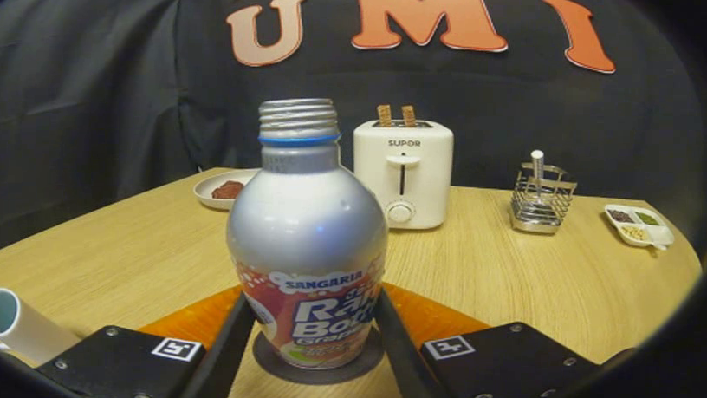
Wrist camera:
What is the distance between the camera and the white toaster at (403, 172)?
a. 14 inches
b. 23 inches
a. 14 inches
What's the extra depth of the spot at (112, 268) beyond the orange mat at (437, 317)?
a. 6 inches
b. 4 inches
a. 6 inches
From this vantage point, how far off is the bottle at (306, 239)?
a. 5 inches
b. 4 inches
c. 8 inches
b. 4 inches
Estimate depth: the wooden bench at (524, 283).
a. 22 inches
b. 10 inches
b. 10 inches
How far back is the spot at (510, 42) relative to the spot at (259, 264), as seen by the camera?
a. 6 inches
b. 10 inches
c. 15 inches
c. 15 inches
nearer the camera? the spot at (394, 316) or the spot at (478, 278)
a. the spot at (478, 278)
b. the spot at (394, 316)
b. the spot at (394, 316)
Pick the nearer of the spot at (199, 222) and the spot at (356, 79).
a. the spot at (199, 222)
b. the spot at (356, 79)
a. the spot at (199, 222)
